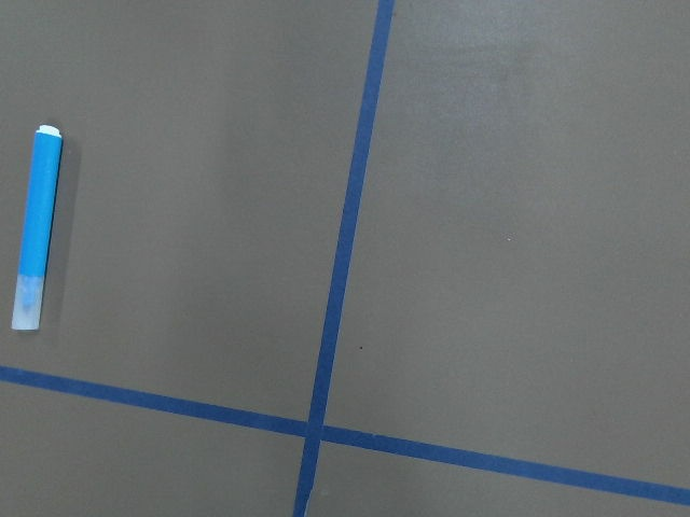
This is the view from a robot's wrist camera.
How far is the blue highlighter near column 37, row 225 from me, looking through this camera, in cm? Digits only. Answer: 31.8
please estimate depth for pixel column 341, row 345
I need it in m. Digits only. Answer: 0.316
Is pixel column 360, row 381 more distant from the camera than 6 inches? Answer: yes
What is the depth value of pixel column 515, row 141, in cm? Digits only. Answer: 31.1
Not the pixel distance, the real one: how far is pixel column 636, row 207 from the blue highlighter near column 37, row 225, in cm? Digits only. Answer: 37.7
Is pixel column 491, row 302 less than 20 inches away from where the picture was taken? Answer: yes
